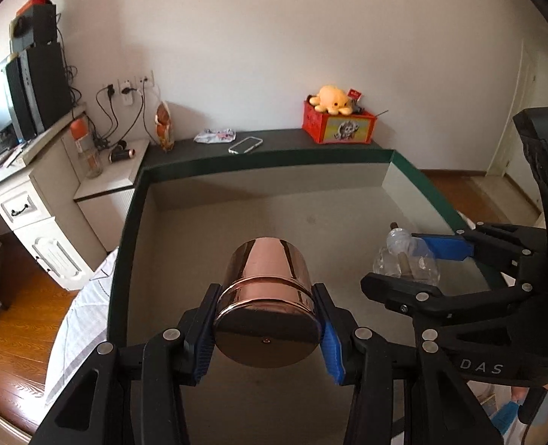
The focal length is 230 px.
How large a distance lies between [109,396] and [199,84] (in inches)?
43.27

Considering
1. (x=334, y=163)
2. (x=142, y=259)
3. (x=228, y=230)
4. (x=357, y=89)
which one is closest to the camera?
(x=142, y=259)

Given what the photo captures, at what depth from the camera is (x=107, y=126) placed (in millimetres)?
831

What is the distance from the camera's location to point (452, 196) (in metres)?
1.581

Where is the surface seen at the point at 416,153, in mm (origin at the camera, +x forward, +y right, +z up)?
(1515, 1111, 540)

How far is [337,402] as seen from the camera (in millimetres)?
110

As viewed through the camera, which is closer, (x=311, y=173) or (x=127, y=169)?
(x=311, y=173)

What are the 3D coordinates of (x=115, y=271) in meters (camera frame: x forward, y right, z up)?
(0.111, -0.092, -0.028)

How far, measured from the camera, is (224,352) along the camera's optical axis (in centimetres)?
8.8

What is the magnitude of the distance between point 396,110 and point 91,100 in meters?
1.693

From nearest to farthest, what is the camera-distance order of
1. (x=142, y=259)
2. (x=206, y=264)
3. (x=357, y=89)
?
1. (x=142, y=259)
2. (x=206, y=264)
3. (x=357, y=89)

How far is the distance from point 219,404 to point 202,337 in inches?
2.98

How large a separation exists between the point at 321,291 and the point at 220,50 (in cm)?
106.2

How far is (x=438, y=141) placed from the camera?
148.3 centimetres

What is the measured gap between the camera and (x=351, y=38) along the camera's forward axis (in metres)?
0.855

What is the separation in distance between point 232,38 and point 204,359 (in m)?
1.097

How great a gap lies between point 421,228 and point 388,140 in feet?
4.666

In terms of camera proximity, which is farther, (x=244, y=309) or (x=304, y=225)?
(x=304, y=225)

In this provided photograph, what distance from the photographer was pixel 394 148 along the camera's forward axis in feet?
4.684

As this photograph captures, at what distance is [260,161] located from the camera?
0.699 feet

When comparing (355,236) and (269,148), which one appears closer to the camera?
(355,236)

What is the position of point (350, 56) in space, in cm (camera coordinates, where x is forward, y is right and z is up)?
(93.0, 40.3, 85.2)

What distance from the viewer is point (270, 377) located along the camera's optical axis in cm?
12.1
